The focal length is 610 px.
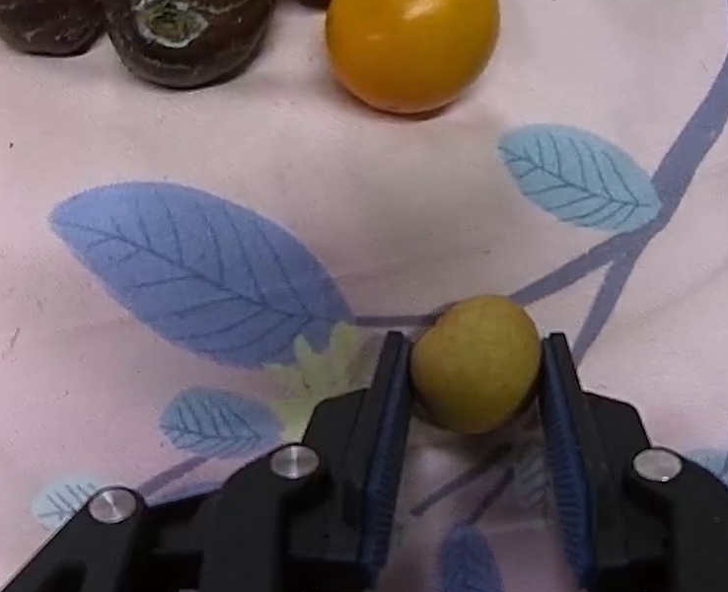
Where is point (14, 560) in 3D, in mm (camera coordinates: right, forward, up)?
(-83, 115, -64)

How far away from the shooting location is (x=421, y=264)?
0.450 ft

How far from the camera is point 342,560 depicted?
2.77 inches

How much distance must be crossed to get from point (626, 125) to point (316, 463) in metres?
0.12

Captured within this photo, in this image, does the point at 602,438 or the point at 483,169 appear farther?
the point at 483,169

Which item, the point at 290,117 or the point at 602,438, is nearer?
the point at 602,438

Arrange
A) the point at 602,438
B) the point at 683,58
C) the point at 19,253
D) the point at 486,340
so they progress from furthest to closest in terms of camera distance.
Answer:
1. the point at 683,58
2. the point at 19,253
3. the point at 486,340
4. the point at 602,438

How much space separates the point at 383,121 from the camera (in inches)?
5.58

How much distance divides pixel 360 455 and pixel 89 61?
0.394 ft

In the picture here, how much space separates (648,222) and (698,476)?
0.09 m

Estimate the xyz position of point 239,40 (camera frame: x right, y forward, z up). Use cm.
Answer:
(-3.0, 12.7, 5.6)

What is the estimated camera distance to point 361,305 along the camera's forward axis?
0.14 meters

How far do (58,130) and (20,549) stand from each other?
10.0cm

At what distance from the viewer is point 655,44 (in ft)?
0.50

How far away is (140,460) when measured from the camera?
12.3cm

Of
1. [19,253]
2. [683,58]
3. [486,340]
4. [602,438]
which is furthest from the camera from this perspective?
[683,58]

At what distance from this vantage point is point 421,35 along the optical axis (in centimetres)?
11.4

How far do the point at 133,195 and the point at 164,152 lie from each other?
0.01 meters

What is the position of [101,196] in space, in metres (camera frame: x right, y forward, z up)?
(-0.063, 0.134, 0.021)

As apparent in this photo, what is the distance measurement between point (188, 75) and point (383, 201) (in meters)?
0.05

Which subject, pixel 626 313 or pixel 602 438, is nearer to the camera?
pixel 602 438

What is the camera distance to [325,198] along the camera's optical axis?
5.43 inches

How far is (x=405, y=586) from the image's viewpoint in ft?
0.38
